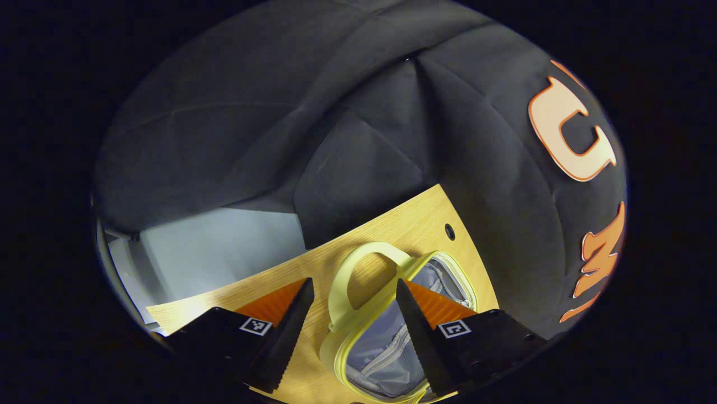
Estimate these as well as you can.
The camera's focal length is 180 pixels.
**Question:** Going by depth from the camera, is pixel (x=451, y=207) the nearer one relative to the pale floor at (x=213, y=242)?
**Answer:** yes

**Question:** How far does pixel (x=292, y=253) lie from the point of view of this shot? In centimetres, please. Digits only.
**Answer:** 98.7

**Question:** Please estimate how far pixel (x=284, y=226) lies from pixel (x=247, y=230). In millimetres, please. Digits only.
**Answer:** 236

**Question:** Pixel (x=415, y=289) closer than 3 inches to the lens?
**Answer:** no

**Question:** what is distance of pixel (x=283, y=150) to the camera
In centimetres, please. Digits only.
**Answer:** 59.5

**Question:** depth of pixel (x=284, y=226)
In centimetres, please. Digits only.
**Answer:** 103.5

